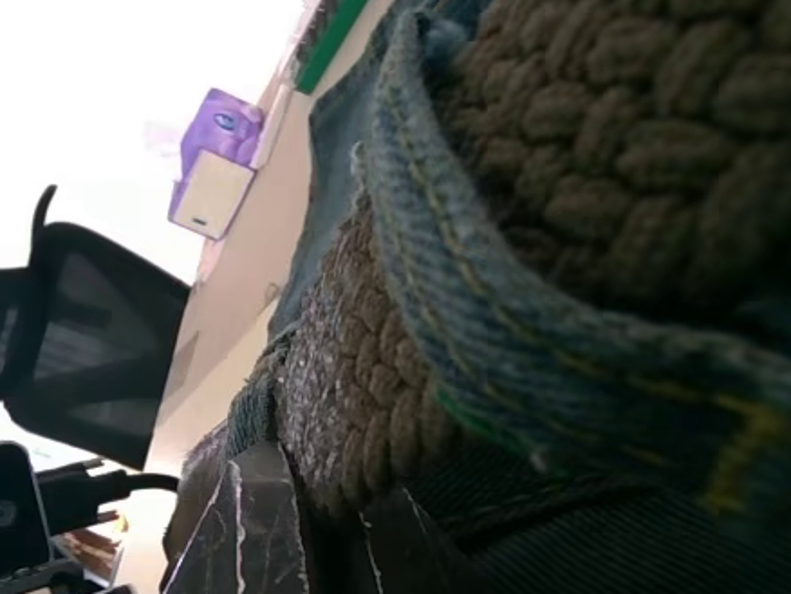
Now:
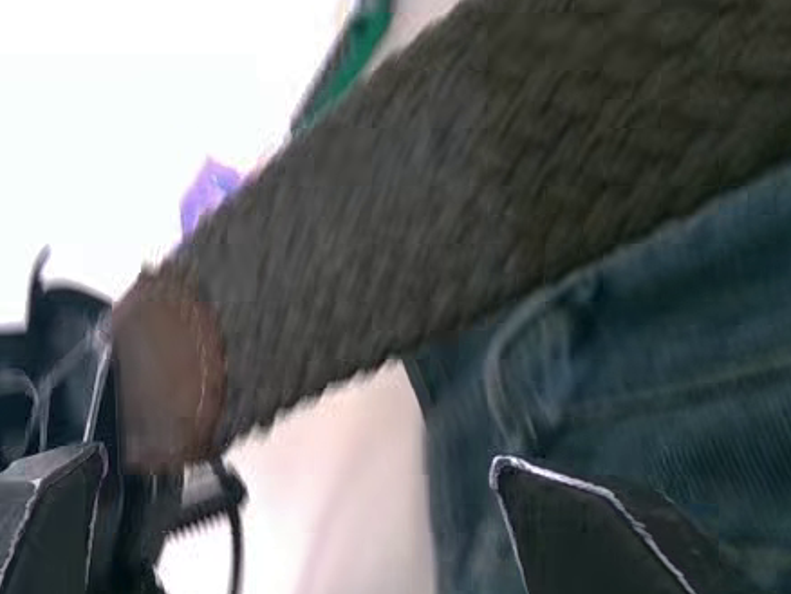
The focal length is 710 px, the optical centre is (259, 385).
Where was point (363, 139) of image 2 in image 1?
moved
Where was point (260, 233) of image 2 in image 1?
moved
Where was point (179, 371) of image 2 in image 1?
moved
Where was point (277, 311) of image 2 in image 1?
moved
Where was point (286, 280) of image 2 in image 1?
moved
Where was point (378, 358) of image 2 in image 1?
moved
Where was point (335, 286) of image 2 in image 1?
moved
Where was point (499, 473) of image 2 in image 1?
on the gripper
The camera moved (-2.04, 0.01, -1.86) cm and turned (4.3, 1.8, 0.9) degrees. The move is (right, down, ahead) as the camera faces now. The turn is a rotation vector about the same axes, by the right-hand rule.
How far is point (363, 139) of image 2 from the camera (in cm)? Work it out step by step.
Same point in image 1: it moved, so can't triangulate
Depth ≈ 10.1 cm
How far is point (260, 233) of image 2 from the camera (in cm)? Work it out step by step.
Same point in image 1: it moved, so can't triangulate
Depth ≈ 11.3 cm
